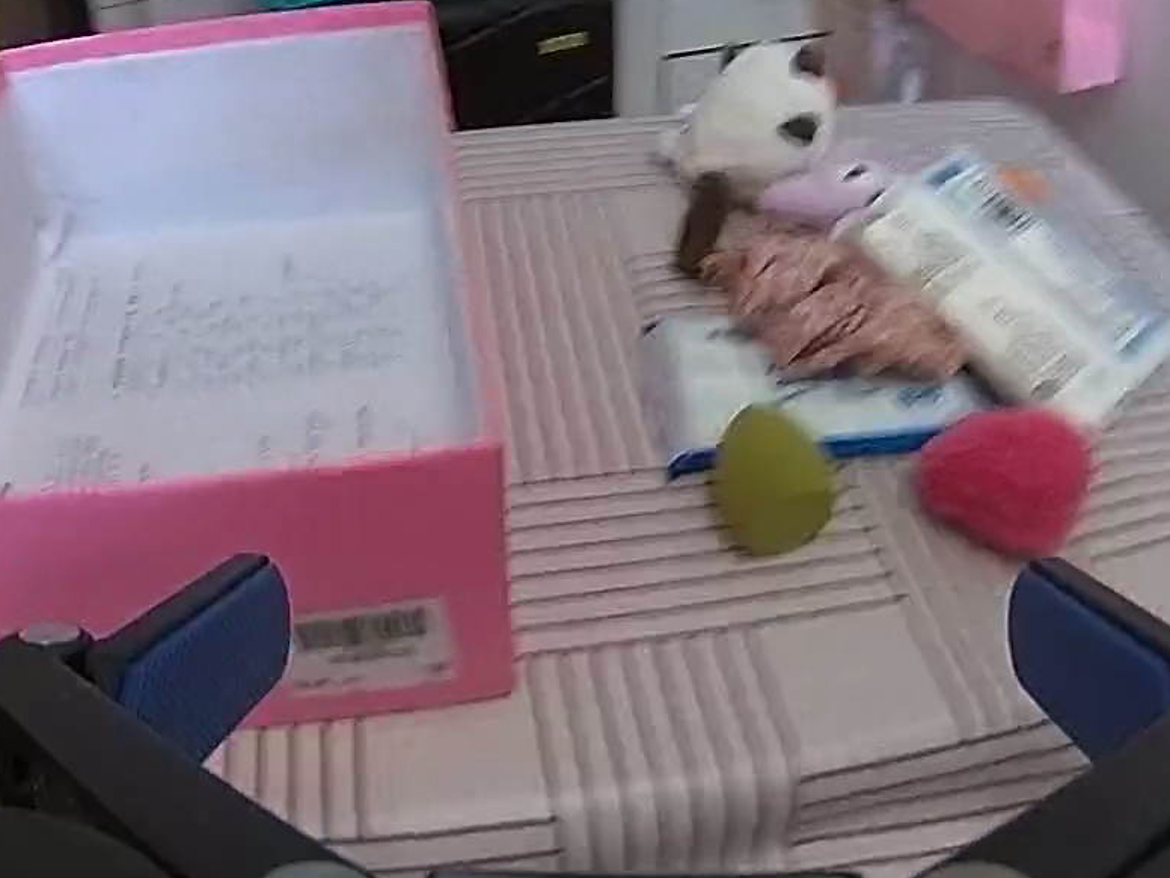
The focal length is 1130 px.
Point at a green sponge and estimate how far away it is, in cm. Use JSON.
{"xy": [769, 488], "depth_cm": 36.9}
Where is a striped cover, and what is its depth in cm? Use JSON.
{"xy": [710, 711], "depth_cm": 32.9}
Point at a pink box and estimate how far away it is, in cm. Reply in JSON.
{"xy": [166, 317], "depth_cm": 46.8}
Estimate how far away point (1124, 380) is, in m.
0.428
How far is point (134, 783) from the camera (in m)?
0.072
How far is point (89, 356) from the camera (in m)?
0.443
